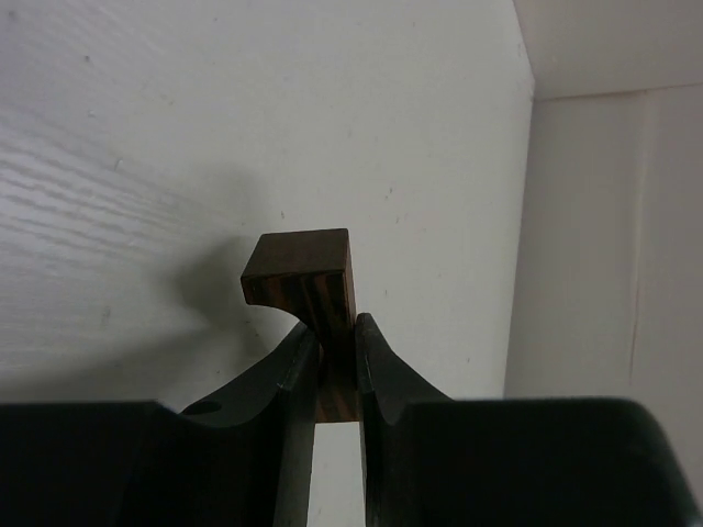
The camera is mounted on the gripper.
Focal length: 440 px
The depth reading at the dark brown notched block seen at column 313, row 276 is 4.5 inches.
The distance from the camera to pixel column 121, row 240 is 4.5 inches.
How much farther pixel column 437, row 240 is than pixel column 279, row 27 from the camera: 6.3 inches.
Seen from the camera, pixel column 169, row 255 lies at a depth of 5.0 inches.
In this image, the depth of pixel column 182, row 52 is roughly 5.0 inches.
